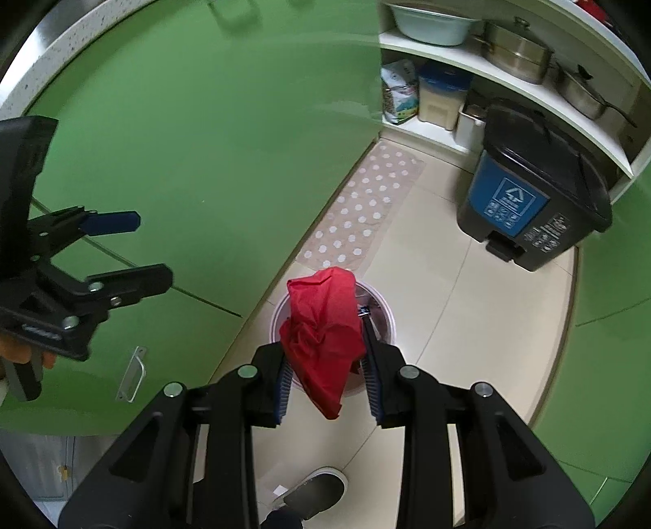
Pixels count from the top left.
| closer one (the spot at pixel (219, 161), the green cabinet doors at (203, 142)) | green cabinet doors at (203, 142) |
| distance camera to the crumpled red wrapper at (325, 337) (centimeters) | 9.1 |
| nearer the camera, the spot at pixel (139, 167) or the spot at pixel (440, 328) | spot at pixel (139, 167) |
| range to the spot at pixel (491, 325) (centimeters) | 60.1 |
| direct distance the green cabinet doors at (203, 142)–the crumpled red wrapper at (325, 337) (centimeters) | 33.8 |
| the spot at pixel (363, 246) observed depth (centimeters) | 75.7 |
